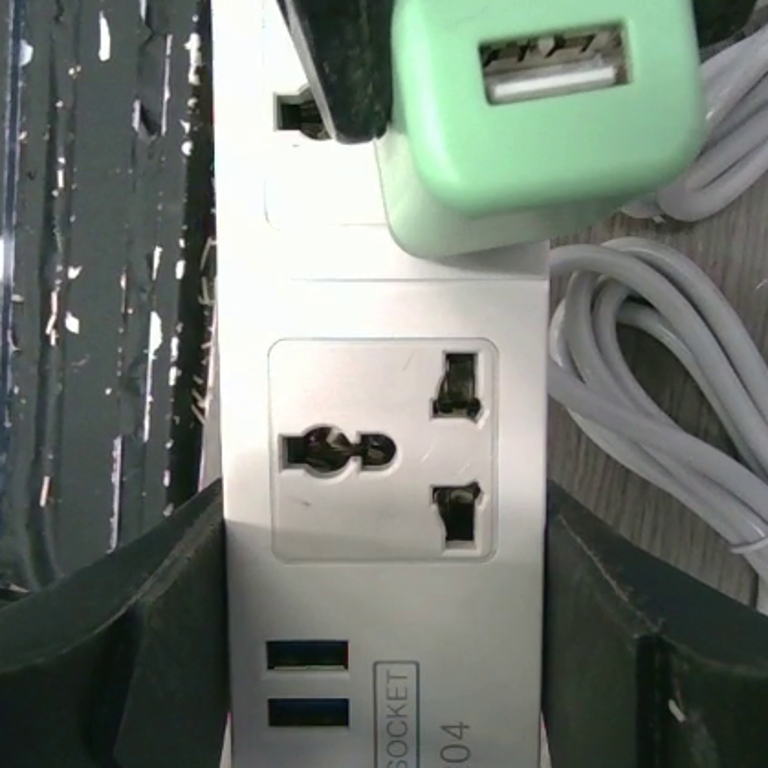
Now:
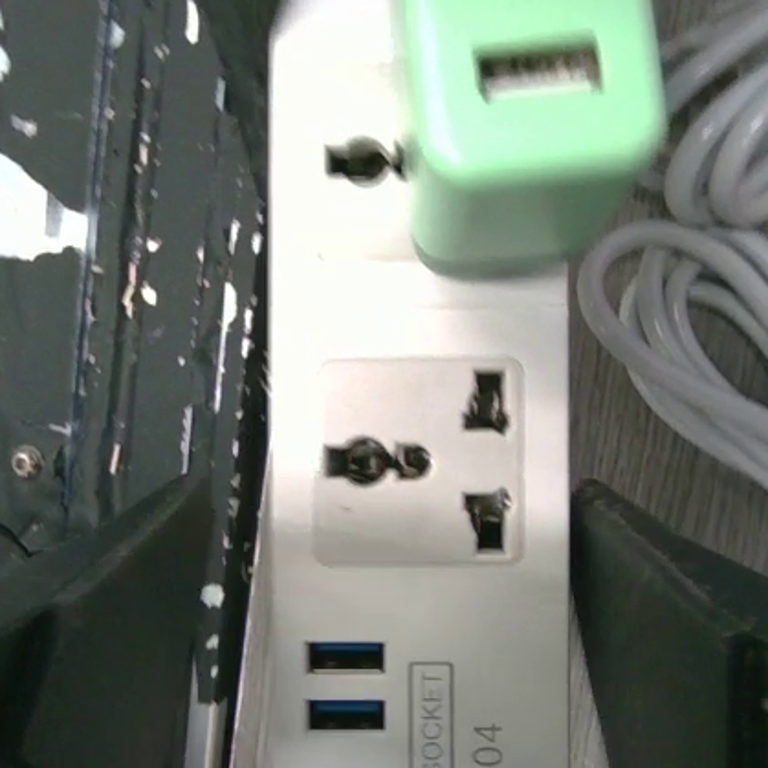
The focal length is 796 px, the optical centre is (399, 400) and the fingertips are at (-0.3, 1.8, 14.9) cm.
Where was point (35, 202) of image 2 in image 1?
out of view
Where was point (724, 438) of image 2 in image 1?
[655, 465]
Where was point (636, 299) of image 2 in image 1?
[566, 325]
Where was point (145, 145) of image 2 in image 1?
[61, 169]
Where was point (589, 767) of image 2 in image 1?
[544, 767]
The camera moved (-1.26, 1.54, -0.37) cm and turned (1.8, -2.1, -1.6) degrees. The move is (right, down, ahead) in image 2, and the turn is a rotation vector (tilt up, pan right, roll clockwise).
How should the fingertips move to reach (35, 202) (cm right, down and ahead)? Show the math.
Same point in image 1: out of view, so can't triangulate
Depth ≈ 26.5 cm
Right of the camera = (x − centre x) × depth ÷ focal length = (35 − 399) × 26.5 ÷ 796 = -12.1 cm
Down from the camera = (y − centre y) × depth ÷ focal length = (202 − 400) × 26.5 ÷ 796 = -6.6 cm
Offset = (right, down, depth) − fingertips = (-12.1, -6.6, 26.5) − (-0.3, 1.8, 14.9) = (-11.8, -8.4, 11.6) cm
Is that point where the fingertips would close? no
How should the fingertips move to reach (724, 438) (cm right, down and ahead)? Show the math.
Same point in image 1: (655, 465)
Lens distortion: small
Corrected for the turn = (655, 465) rotated by (-1.8, 2.1, 1.6) degrees = (686, 499)
Disparity in y = 499 − 438 = 61 px
Pixels from centre = 499 − 400 = 99 px
Depth = (focal length × move down − pixels from centre × move ahead) ÷ disparity = (796 × 1.54 − 99 × (-0.37)) ÷ 61 = (1225.84 − (-36.63)) ÷ 61 = 1262.47 ÷ 61 = 20.7 cm
Right of the camera = (x − centre x) × depth ÷ focal length = (724 − 399) × 20.7 ÷ 796 = 8.5 cm
Down from the camera = (y − centre y) × depth ÷ focal length = (438 − 400) × 20.7 ÷ 796 = 1.0 cm
Offset = (right, down, depth) − fingertips = (8.5, 1.0, 20.7) − (-0.3, 1.8, 14.9) = (8.8, -0.8, 5.8) cm
Is that point where the fingertips would close? no
